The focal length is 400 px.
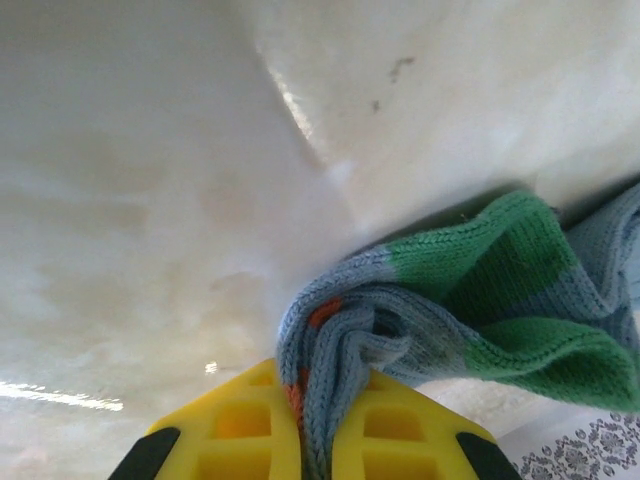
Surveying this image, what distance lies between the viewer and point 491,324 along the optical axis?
0.10m

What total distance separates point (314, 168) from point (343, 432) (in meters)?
0.04

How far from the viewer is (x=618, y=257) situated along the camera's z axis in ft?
0.32

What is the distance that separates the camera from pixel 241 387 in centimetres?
7.8

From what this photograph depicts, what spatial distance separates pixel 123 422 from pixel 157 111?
0.288 ft

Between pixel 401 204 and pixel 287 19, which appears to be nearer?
pixel 287 19

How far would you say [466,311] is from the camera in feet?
0.34

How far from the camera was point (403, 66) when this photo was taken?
53 mm

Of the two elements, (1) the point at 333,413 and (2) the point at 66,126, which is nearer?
(2) the point at 66,126

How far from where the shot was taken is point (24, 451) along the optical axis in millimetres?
92

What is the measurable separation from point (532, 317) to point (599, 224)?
0.112ft

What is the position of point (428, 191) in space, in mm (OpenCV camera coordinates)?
(22, -10, 75)

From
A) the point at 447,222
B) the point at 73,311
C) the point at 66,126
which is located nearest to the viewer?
the point at 66,126

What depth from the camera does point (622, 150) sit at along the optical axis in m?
0.09

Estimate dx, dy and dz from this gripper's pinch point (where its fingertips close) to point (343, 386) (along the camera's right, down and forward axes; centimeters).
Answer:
(0.5, -0.7, -1.9)

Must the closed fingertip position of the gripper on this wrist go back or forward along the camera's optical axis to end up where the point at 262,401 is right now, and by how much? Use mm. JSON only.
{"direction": "back", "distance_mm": 21}

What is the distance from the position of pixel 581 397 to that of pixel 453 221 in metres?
0.06

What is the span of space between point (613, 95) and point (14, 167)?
98 mm

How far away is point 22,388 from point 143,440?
0.106 feet

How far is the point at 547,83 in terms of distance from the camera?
0.214 ft

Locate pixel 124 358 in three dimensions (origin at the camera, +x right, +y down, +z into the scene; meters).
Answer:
(-0.038, 0.023, 0.079)

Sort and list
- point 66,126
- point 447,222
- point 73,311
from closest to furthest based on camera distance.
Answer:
point 66,126 < point 73,311 < point 447,222

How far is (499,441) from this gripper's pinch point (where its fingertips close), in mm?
724

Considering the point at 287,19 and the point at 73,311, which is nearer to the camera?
the point at 287,19

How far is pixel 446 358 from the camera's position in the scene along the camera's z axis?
0.09m

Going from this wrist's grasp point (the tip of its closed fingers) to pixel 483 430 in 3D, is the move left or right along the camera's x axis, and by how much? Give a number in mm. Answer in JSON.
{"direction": "right", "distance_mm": 27}

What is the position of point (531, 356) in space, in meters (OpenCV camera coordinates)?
(0.047, 0.024, 0.084)
